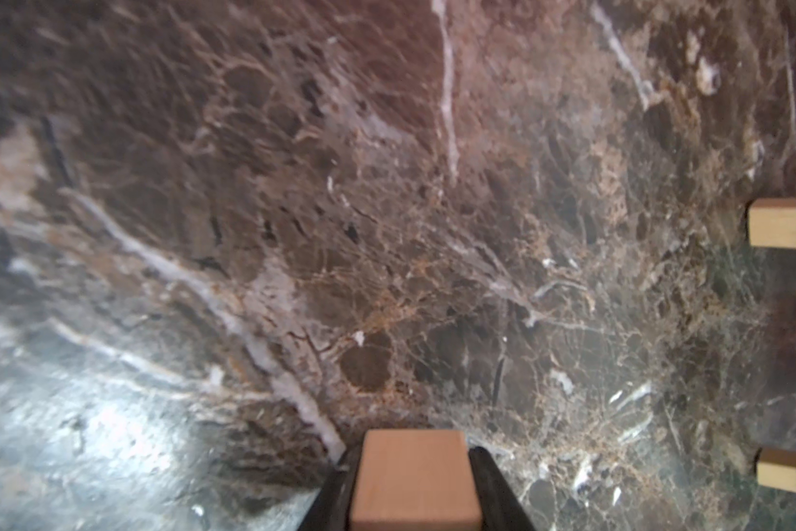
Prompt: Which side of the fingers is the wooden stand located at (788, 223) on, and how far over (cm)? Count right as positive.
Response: +18.3

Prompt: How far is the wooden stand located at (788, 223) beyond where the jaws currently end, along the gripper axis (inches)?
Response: 3.5

